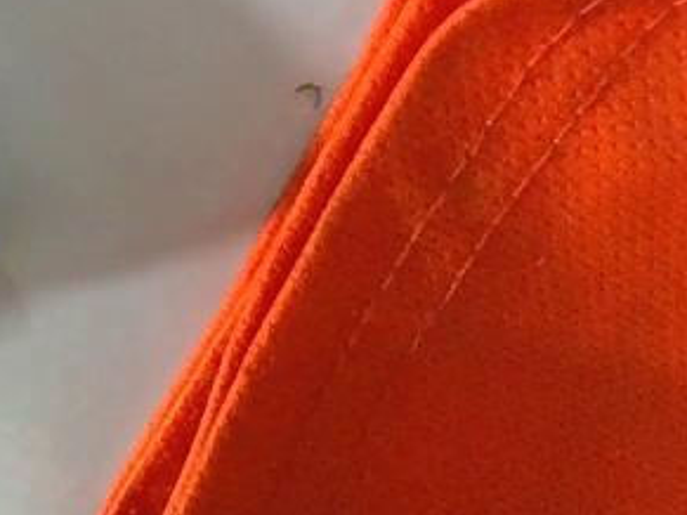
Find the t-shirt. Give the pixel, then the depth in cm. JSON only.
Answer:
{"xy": [645, 265], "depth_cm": 9.7}

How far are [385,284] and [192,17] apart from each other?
3.3 cm

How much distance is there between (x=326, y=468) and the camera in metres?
0.095

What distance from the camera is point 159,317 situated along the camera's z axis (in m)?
0.101

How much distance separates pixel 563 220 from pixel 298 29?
1.27 inches

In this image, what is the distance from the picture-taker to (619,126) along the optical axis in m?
0.092

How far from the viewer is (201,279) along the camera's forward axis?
0.101 m

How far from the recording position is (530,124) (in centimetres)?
9.0

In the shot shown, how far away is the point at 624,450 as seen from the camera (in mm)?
105

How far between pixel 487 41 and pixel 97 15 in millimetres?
38

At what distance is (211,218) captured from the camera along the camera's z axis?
0.326ft

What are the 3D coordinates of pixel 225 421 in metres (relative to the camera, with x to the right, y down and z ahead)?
(-0.012, 0.016, 0.089)

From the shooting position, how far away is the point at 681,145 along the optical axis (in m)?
0.093

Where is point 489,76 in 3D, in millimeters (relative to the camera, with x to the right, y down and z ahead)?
(13, -16, 88)
